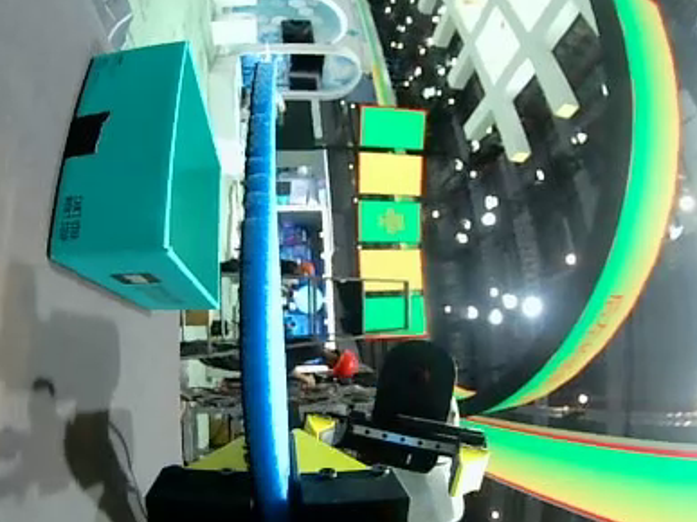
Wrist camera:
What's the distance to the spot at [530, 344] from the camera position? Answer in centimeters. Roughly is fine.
512
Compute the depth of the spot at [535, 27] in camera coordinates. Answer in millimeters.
4222
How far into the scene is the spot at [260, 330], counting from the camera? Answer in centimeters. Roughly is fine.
6
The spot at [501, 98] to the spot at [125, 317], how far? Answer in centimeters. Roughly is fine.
622
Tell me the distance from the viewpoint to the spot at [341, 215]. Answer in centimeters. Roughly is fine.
721
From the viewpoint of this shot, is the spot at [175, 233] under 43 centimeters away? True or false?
False.
